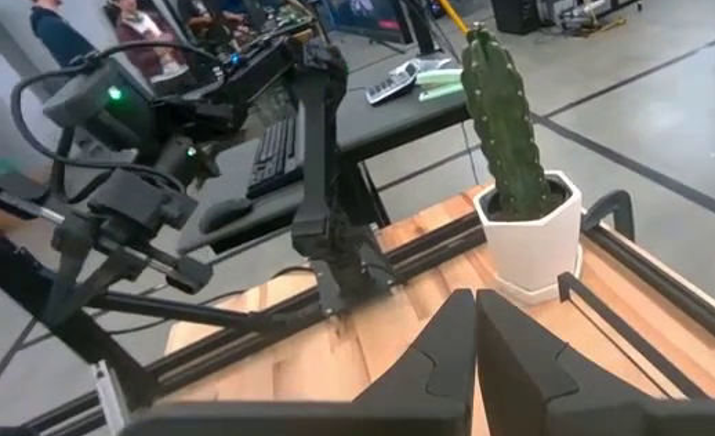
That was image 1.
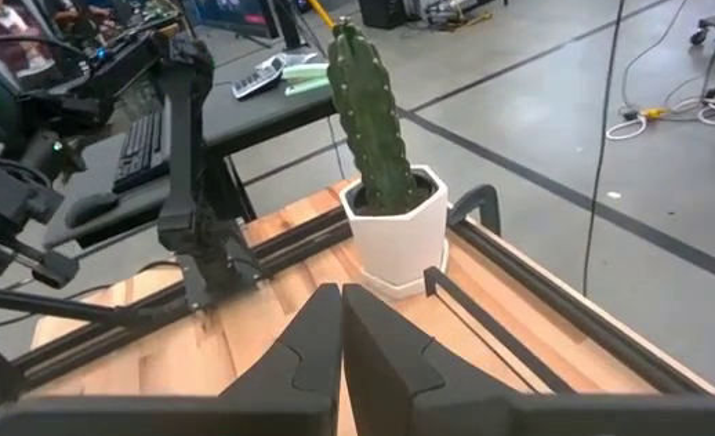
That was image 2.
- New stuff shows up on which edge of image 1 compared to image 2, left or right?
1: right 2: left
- 2
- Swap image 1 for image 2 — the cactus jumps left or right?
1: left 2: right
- 1
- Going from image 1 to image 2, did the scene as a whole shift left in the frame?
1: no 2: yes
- 2
